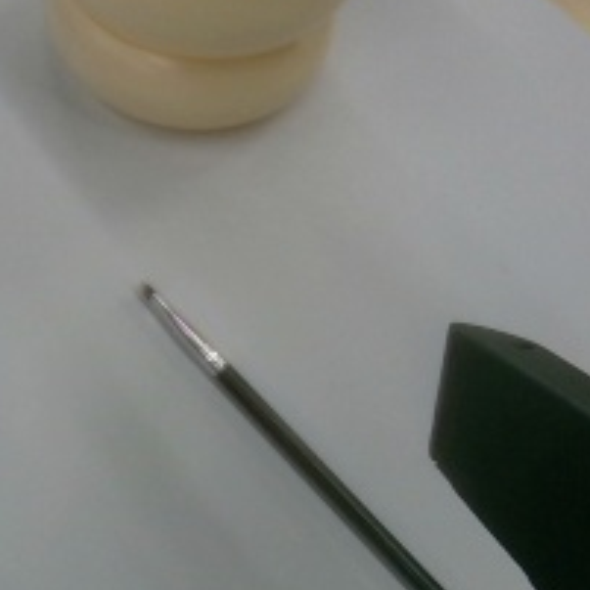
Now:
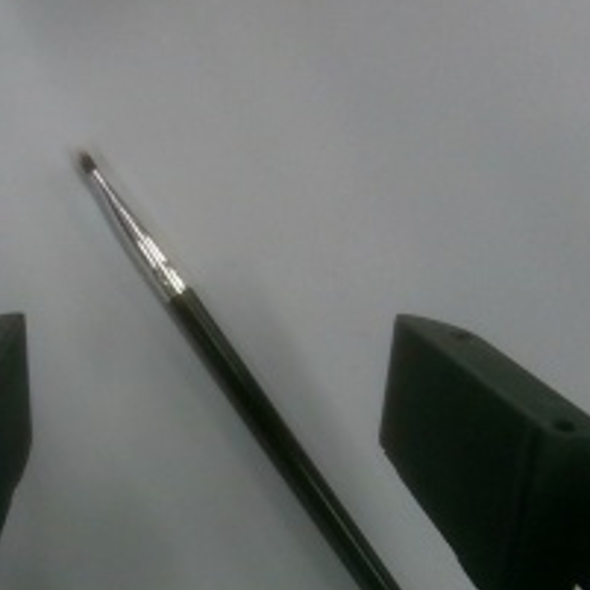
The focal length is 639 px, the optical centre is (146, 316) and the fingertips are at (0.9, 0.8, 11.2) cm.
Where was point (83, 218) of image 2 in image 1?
[142, 332]
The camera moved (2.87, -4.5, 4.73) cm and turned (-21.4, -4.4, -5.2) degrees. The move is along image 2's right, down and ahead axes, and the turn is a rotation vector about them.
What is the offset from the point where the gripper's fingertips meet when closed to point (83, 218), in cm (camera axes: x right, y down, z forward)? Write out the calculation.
In image 1: (142, 332)
Lens distortion: small
With the camera's turn undone = (142, 332) rotated by (21.4, 4.4, 5.2) degrees = (203, 86)
Shift in y = 86 - 218 = -132 px
Pixels from centre = 86 - 316 = -230 px
Depth = (focal length × move down - pixels from centre × move ahead) / shift = (639 × (-4.5) - (-230) × 4.73) / (-132) = (-2875.5 - (-1087.9)) / (-132) = -1787.6 / (-132) = 13.5 cm
Right of the camera = (x - centre x) × depth / focal length = (83 - 146) × 13.5 / 639 = -1.3 cm
Down from the camera = (y - centre y) × depth / focal length = (218 - 316) × 13.5 / 639 = -2.1 cm
From the fingertips = (right, down, depth) - fingertips = (-1.3, -2.1, 13.5) - (0.9, 0.8, 11.2) = (-2.2, -2.9, 2.3) cm
Between the fingers? no
